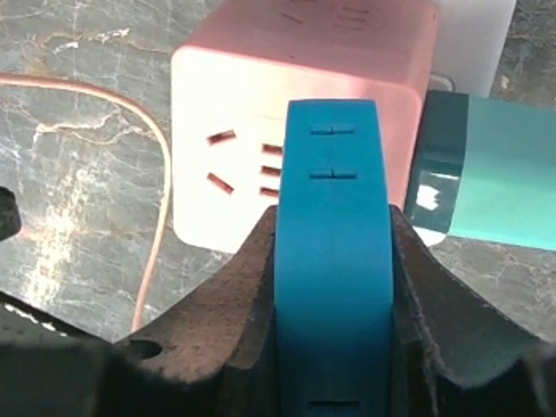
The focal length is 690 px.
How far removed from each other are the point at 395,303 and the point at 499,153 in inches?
3.63

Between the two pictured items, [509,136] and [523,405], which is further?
[509,136]

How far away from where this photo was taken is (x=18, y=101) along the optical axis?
0.29 meters

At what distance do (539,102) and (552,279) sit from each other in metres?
0.08

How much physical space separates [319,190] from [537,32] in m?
0.15

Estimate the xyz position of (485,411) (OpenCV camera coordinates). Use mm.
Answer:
(12, 12, 41)

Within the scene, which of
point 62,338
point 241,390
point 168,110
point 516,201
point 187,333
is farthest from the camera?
point 62,338

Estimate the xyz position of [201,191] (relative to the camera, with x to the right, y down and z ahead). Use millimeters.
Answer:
(-19, -5, 180)

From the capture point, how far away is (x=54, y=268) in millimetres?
345

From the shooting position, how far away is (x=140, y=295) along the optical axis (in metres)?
0.34

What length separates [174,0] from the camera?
0.25 metres

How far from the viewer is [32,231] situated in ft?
1.10

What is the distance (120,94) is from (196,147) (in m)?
0.12

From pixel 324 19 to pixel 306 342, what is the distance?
0.10m

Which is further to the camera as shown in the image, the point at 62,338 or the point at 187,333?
the point at 62,338

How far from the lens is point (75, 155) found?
11.85 inches

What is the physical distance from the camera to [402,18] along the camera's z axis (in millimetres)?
178

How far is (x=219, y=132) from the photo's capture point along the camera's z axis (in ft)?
0.55

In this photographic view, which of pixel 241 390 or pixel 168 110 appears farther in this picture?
pixel 168 110

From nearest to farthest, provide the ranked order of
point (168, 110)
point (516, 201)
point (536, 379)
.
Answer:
point (536, 379) < point (516, 201) < point (168, 110)

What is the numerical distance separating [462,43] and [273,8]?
0.06 meters

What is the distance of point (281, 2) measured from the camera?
0.18m

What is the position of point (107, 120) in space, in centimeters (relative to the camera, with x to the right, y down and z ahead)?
(-6.8, -3.7, 28.6)
